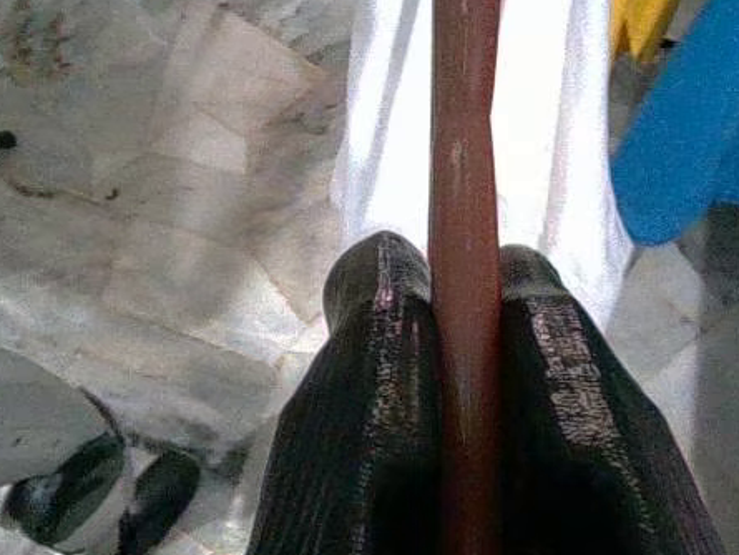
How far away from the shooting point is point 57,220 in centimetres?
93.3

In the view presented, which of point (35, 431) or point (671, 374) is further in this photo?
point (671, 374)

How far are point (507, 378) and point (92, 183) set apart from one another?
0.99m

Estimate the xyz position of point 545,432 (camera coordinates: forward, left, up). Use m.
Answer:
(0.060, -0.016, -0.014)

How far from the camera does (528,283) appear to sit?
79 millimetres

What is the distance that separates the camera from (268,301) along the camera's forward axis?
0.88m

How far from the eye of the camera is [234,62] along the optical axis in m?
1.09

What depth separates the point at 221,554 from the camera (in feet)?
2.40

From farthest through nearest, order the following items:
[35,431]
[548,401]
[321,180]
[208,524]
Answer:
[321,180] → [208,524] → [35,431] → [548,401]

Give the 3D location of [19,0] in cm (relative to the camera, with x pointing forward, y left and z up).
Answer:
(113.2, 57.6, 45.6)

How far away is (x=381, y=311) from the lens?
7.4cm

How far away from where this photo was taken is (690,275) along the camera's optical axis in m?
0.93

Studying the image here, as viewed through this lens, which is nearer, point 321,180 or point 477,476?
point 477,476

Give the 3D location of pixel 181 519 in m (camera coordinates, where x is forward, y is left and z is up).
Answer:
(0.748, 0.203, -0.263)

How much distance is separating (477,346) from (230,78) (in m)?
1.07

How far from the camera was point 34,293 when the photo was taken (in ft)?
2.88

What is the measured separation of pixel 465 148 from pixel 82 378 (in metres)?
0.83

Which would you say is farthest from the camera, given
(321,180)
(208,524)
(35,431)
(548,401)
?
(321,180)

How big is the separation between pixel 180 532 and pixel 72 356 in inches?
10.10

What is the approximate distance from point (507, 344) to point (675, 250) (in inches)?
38.27

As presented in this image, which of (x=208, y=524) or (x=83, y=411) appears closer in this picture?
(x=83, y=411)

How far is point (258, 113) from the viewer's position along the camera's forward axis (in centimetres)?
103.9

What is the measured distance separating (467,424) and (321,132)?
0.99m
